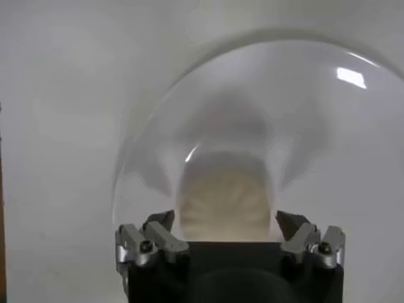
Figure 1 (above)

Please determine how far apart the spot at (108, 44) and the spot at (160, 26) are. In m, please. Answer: That's roughly 0.05 m.
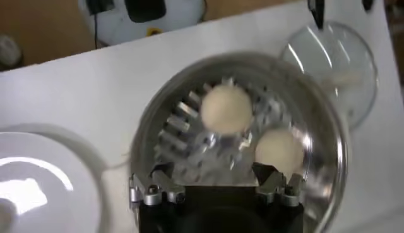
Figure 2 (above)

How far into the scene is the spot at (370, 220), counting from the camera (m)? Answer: 0.53 m or so.
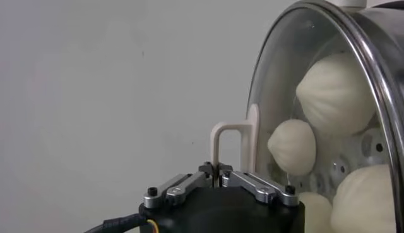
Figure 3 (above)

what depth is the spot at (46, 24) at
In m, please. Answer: The depth is 0.52 m.
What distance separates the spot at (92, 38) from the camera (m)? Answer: Somewhere near 0.52 m.
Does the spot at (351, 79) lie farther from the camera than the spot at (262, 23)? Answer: no
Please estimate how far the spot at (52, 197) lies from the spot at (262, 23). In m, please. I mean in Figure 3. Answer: Roughly 0.74 m.
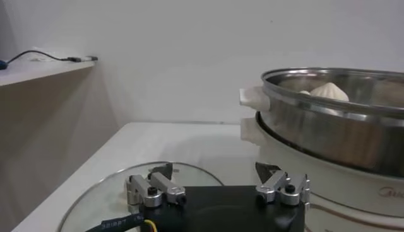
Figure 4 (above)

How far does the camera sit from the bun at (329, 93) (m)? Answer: Approximately 0.38 m.
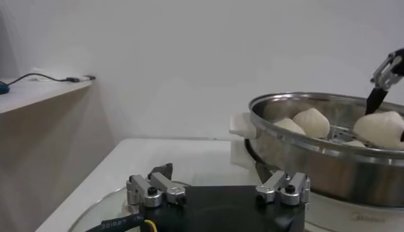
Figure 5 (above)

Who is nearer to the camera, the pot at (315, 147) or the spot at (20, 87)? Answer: I'd say the pot at (315, 147).
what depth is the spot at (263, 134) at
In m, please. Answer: Roughly 0.31 m.
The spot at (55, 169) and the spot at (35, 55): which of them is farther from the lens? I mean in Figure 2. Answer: I'd go with the spot at (35, 55).
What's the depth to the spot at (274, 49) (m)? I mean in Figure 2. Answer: Close to 0.50 m.
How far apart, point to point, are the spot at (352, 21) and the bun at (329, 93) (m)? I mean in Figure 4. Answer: 0.35 m
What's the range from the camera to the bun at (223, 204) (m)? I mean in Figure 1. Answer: About 0.26 m from the camera.
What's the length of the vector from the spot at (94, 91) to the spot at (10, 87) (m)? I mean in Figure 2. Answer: About 0.16 m apart.
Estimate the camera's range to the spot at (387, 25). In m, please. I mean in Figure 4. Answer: 0.57 m or so.
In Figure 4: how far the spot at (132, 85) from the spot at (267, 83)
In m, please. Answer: Looks like 0.52 m.
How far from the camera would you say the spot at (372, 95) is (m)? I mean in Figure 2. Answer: Approximately 0.55 m.
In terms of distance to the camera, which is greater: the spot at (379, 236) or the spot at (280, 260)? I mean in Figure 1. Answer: It would be the spot at (379, 236).
